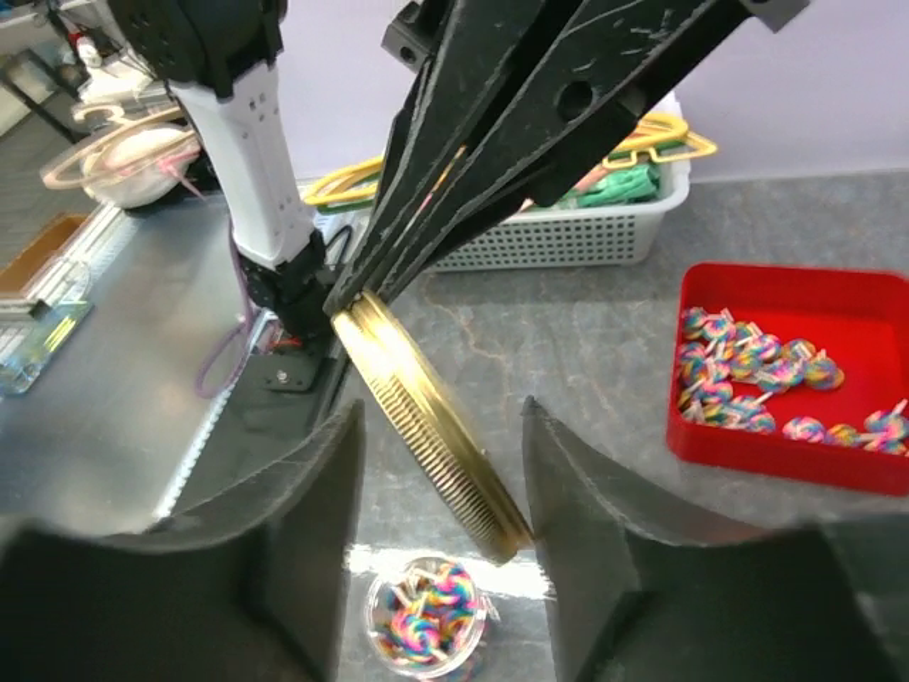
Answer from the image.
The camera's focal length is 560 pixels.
Q: the gold lid how wide
Use cm. Leave out the unit.
A: 1.3
Q: Compute the depth of the gold lid in camera coordinates. Use cm. Leave out the unit.
A: 11.9
Q: Along its longest axis, how long is the gold lid, in cm? Leave out the unit.
A: 7.2
